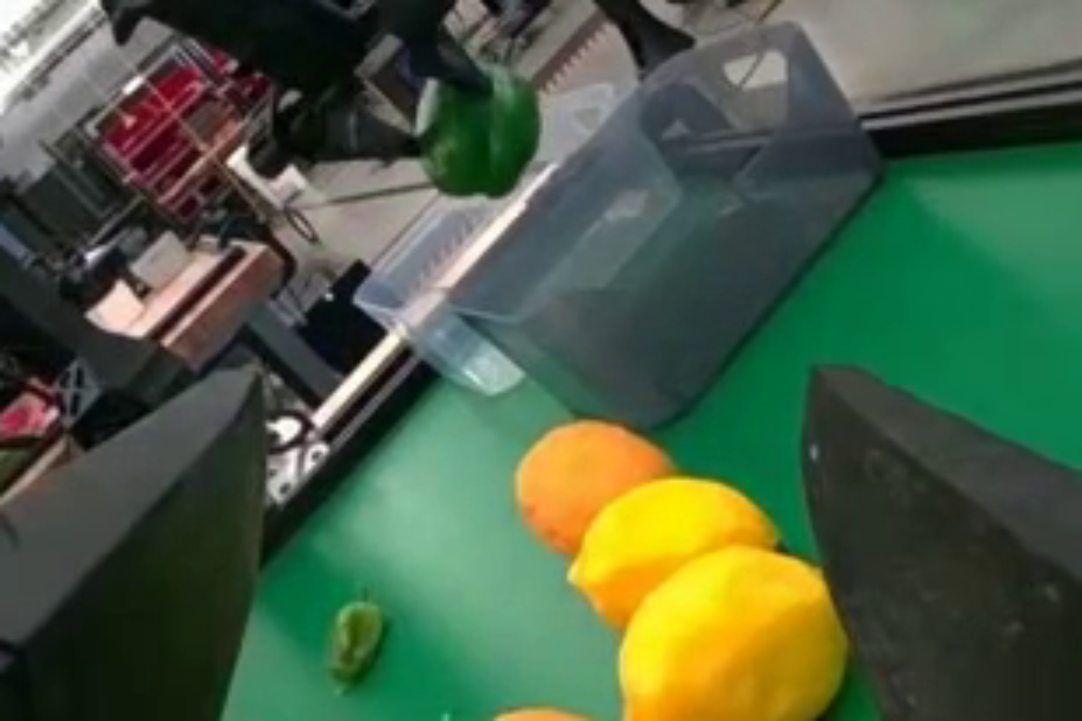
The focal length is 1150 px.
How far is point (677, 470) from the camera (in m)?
0.482
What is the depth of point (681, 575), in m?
0.341
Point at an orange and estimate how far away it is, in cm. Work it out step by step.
Pixel: (590, 460)
Edge pixels: (527, 520), (633, 434)
Span in the image = √((633 − 527)² + (520 − 434)²) = 136 px
Physical span ≈ 5.4 cm
Distance = focal length × physical span / span in the image = 1150 × 5.4 / 136 = 45.7 cm
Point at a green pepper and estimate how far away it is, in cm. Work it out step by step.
Pixel: (355, 631)
Edge pixels: (337, 684), (369, 603)
Span in the image = √((369 − 337)² + (684 − 603)²) = 87 px
Physical span ≈ 4.0 cm
Distance = focal length × physical span / span in the image = 1150 × 4.0 / 87 = 52.9 cm
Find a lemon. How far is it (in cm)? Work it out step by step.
Pixel: (674, 516)
Edge pixels: (576, 586), (739, 497)
Span in the image = √((739 − 576)² + (586 − 497)²) = 186 px
Physical span ≈ 6.4 cm
Distance = focal length × physical span / span in the image = 1150 × 6.4 / 186 = 39.6 cm
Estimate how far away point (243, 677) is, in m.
0.646
